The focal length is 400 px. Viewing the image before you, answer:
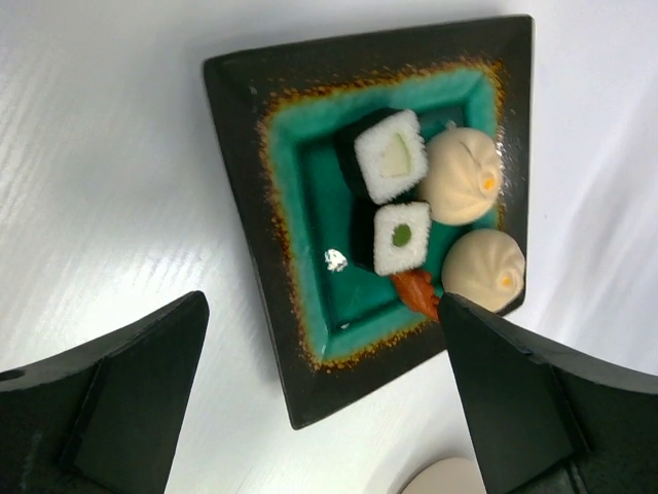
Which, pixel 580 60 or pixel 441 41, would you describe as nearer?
pixel 441 41

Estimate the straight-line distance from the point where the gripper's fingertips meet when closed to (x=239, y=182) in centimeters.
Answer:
7.1

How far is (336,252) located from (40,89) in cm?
15.7

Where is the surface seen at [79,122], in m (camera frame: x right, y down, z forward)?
(-0.105, -0.053, 0.166)

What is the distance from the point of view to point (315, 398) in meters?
0.244

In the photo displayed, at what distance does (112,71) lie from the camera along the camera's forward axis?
166mm

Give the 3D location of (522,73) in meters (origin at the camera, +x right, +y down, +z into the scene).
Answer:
(0.122, -0.112, 0.251)

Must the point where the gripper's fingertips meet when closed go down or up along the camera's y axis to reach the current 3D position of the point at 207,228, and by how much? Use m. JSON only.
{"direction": "up", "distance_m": 0.030}

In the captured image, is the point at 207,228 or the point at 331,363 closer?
the point at 207,228

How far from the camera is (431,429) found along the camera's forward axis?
351 millimetres

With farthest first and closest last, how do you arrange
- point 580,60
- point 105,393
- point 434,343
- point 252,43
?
1. point 580,60
2. point 434,343
3. point 252,43
4. point 105,393

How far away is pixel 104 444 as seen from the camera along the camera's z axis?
81 mm

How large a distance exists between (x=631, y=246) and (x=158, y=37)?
0.489 m

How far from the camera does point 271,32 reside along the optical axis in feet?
0.628

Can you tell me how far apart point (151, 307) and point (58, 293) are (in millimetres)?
41

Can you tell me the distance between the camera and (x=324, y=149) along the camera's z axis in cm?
21.2

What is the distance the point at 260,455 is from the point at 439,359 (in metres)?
0.157

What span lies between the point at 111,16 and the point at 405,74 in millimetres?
140

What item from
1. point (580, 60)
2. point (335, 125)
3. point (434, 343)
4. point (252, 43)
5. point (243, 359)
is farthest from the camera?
point (580, 60)

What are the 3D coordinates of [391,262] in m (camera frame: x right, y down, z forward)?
(0.034, 0.007, 0.228)

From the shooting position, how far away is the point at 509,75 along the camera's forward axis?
0.817 feet

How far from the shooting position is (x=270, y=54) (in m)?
0.172

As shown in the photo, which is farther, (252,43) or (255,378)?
(255,378)

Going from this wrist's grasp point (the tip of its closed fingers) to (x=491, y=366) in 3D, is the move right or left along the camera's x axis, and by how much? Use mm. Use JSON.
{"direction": "right", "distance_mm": 44}

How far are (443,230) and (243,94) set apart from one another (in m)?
0.161

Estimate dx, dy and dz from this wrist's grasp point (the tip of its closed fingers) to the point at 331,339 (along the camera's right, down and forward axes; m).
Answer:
(0.003, 0.036, 0.100)

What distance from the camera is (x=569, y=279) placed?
1.278ft
